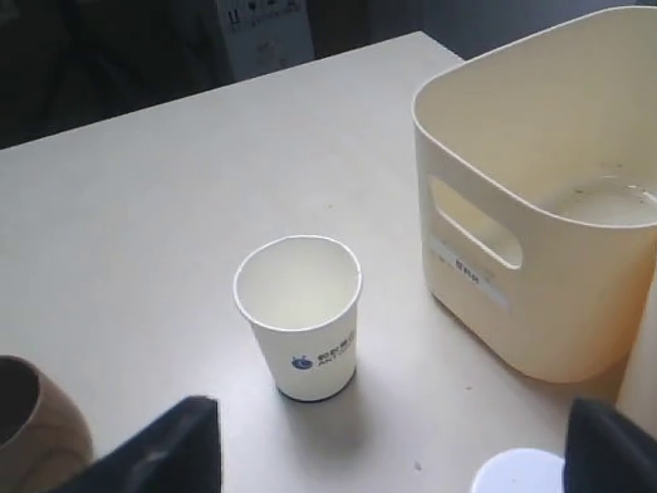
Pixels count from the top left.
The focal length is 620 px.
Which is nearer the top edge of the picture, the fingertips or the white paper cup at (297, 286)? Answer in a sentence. The white paper cup at (297, 286) is closer to the top edge than the fingertips.
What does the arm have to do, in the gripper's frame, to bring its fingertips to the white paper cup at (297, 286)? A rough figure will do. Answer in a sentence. The gripper should go 0.06 m left, 0.07 m down and 0.25 m forward.
